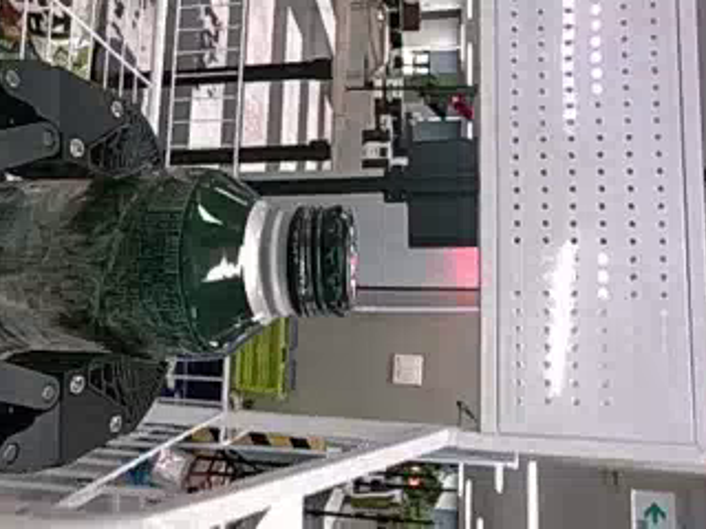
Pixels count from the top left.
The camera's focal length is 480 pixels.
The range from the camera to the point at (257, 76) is 180 cm.
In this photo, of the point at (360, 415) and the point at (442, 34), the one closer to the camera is the point at (360, 415).
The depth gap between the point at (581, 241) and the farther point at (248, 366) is 127 cm.
